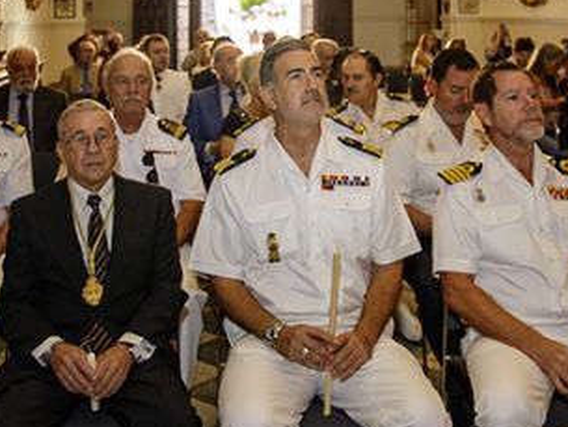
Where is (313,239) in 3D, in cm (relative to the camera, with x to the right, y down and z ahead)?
(9, 8, 280)

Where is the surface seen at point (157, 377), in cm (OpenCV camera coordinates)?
(-35, 45, 259)

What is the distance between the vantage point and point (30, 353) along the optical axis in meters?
2.59

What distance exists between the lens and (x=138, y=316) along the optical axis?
269cm

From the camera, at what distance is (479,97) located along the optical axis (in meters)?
2.96

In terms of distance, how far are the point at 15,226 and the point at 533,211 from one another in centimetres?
154

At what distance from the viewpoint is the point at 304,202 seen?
2820mm

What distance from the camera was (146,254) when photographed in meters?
2.78

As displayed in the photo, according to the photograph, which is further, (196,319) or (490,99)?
(196,319)

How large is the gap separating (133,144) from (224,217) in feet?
4.43

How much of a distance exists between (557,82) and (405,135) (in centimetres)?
500

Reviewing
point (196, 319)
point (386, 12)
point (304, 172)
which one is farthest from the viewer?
point (386, 12)

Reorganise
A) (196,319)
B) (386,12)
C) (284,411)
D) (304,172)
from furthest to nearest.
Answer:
(386,12)
(196,319)
(304,172)
(284,411)

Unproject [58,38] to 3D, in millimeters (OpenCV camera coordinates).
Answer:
(-3318, -2578, 13819)

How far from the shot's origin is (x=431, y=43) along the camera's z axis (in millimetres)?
11030

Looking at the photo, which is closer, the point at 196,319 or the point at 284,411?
the point at 284,411

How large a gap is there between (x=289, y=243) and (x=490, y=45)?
455 inches

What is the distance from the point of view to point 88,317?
8.95 ft

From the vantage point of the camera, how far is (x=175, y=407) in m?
2.48

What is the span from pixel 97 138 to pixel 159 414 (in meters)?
0.84

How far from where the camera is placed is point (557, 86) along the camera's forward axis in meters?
8.72

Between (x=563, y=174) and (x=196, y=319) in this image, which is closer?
(x=563, y=174)

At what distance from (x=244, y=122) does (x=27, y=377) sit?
7.70ft
